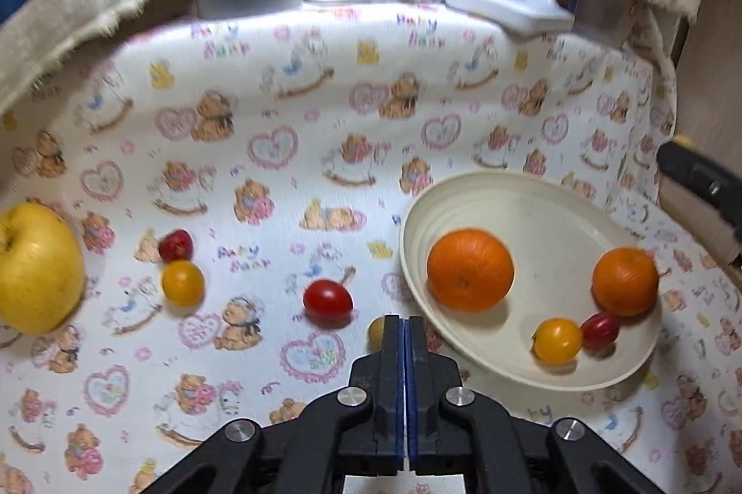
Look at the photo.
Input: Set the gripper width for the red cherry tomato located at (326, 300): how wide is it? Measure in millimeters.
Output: A grasp on the red cherry tomato located at (326, 300) requires a jaw opening of about 28 mm.
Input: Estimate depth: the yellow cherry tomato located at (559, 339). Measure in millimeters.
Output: Looking through the camera, the yellow cherry tomato located at (559, 339) is about 177 mm away.
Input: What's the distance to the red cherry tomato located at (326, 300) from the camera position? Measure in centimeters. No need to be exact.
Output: The camera sees the red cherry tomato located at (326, 300) at a depth of 19 cm.
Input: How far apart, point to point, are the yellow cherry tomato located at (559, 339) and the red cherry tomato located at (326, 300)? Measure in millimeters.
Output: Going straight from the yellow cherry tomato located at (559, 339) to the red cherry tomato located at (326, 300) covers 131 mm.
